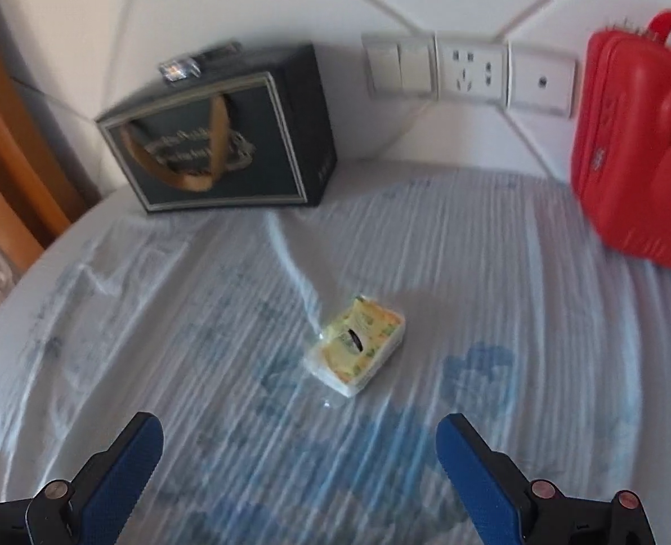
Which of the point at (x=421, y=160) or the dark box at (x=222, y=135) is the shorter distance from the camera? The dark box at (x=222, y=135).
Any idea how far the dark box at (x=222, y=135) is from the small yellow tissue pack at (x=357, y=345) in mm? About 248 mm.
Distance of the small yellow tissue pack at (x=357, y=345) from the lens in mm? About 249 mm.
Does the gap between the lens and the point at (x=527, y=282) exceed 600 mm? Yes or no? No.
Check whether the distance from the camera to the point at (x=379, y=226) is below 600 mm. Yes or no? Yes.
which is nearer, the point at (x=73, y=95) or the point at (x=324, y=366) The point at (x=324, y=366).
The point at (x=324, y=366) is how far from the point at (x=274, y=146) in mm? About 229 mm.
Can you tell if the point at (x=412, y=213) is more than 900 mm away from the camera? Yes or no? No.
